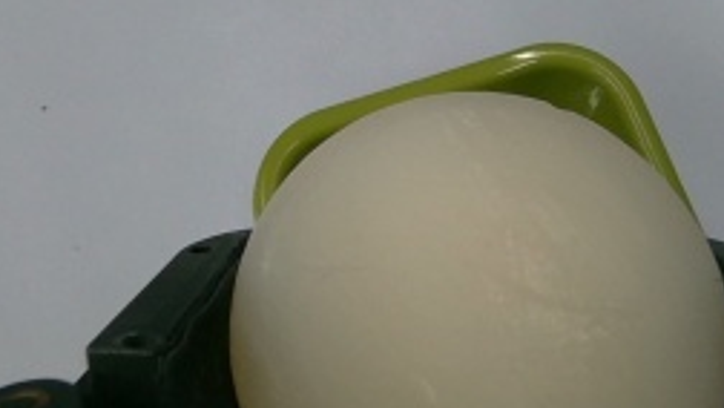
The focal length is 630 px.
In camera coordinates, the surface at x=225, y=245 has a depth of 0.091 metres.
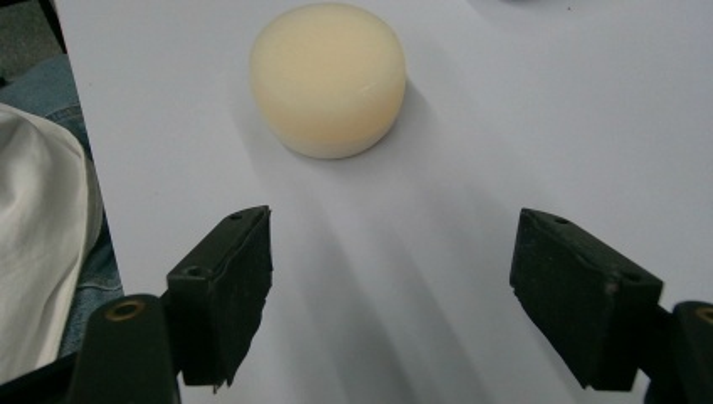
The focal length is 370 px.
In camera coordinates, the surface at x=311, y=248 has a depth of 0.143 metres.
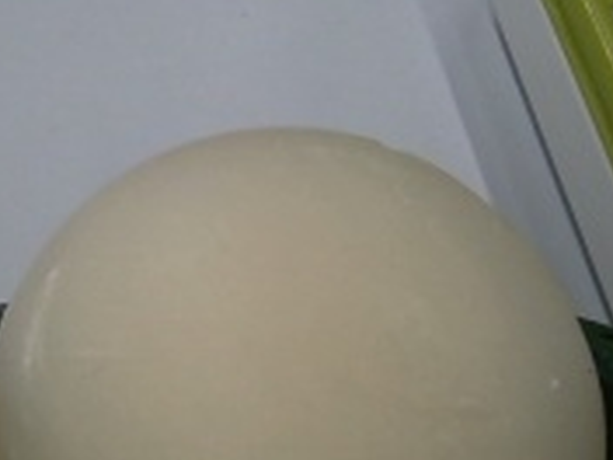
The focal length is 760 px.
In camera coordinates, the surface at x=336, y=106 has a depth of 0.193 metres.
